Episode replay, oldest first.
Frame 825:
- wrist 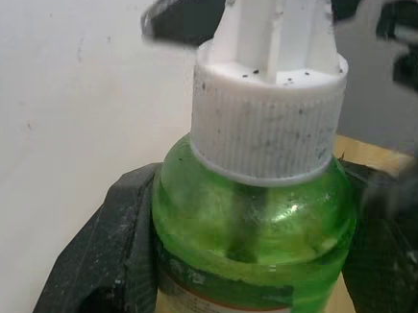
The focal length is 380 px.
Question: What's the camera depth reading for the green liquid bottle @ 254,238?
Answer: 63mm

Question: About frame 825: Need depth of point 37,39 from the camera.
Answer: 262mm

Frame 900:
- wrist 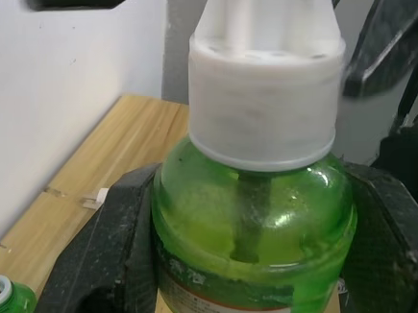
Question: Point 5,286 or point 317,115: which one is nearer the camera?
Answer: Point 317,115

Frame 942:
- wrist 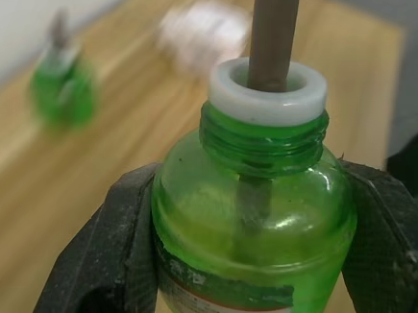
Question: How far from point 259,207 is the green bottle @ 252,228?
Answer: 4mm

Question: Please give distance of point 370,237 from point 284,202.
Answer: 19mm

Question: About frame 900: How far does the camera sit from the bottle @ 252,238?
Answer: 66mm

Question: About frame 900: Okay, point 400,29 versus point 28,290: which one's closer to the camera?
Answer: Point 400,29

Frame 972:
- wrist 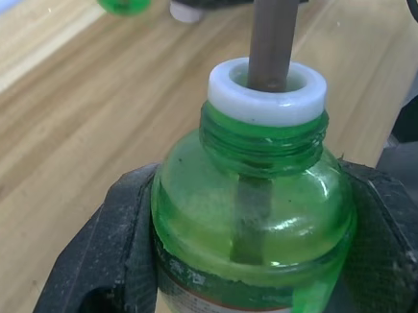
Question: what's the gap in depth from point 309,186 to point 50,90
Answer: 188mm

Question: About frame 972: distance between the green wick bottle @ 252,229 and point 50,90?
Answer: 232mm

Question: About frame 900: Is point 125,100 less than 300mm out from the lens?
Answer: No

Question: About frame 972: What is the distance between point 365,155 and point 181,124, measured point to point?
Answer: 136mm

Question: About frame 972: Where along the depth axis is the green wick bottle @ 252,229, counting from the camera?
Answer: 67mm

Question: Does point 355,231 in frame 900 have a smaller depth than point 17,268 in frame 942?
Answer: Yes

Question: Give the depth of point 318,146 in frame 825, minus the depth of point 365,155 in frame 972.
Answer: -213mm

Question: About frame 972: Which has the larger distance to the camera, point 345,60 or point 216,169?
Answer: Point 345,60

